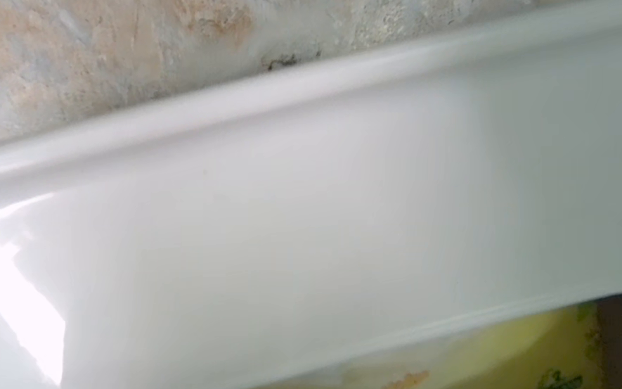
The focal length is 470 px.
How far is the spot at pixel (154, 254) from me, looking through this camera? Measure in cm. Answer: roughly 9.3 cm
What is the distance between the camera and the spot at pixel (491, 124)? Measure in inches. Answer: roughly 3.9 in
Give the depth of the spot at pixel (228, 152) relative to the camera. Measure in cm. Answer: roughly 9.3 cm
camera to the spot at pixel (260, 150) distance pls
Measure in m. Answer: roughly 0.094 m
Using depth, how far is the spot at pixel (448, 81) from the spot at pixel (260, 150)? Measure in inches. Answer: roughly 1.6 in
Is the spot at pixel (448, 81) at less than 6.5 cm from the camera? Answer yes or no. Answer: no
